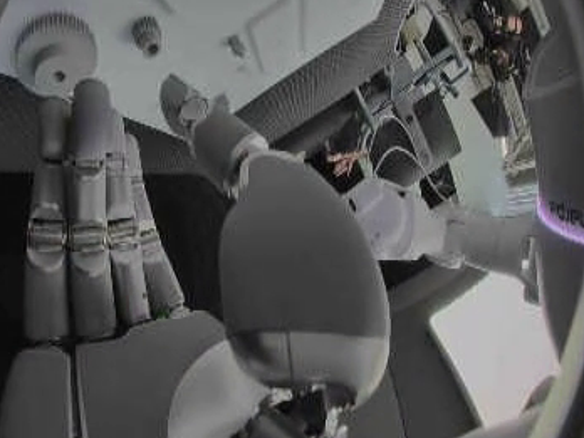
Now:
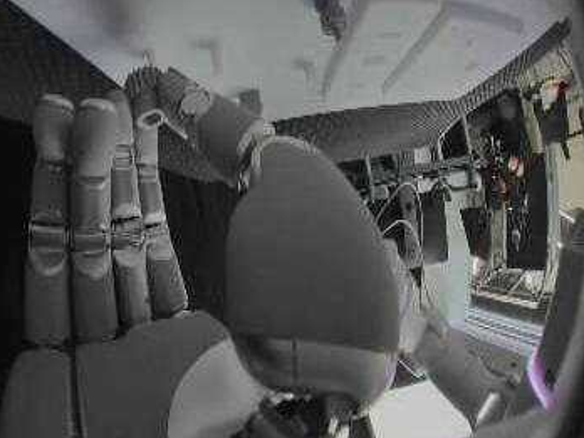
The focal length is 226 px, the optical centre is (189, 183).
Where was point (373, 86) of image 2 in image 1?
[295, 53]
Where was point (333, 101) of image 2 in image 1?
[276, 74]
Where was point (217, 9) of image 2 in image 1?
[184, 71]
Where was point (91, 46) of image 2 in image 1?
[129, 112]
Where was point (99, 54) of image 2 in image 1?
[133, 114]
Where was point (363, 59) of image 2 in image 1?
[273, 47]
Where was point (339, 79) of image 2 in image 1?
[268, 63]
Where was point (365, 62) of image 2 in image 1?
[276, 47]
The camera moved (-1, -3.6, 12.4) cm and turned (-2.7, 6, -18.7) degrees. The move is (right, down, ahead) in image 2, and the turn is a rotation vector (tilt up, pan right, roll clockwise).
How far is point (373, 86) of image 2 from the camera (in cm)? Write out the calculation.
Same point in image 1: (295, 53)
Lens distortion: too large to triangulate
Depth: about 16.2 cm
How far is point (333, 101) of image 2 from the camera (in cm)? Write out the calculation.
Same point in image 1: (276, 74)
Lens distortion: too large to triangulate
Depth: about 20.2 cm
